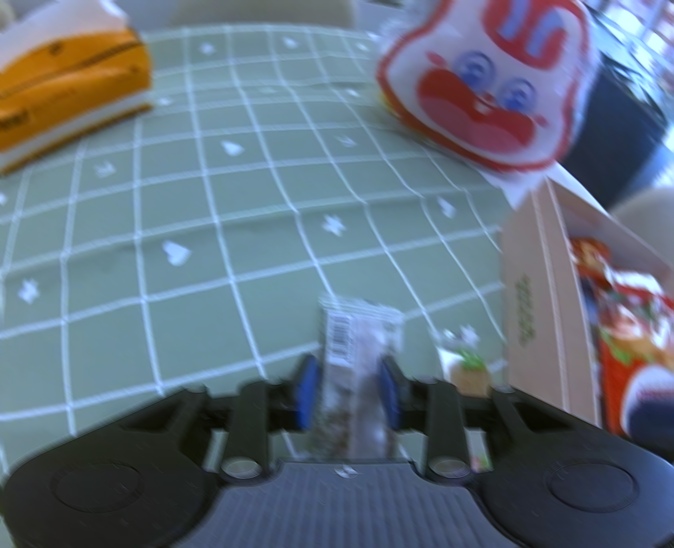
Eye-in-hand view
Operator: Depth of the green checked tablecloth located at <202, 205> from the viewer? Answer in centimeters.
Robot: Looks like 21.1 centimeters.
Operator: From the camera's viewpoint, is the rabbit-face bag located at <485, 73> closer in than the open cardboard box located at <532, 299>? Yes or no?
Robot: no
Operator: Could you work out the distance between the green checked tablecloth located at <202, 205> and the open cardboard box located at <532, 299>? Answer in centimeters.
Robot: approx 21.3 centimeters
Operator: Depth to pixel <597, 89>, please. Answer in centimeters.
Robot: Pixel <597, 89> sits about 131.6 centimeters away.
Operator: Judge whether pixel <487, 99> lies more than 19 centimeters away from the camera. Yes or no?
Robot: yes
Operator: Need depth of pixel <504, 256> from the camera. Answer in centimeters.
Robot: Around 24.4 centimeters.
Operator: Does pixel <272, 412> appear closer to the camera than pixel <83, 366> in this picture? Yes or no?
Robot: yes
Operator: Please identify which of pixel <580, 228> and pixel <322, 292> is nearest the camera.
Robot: Pixel <322, 292> is in front.
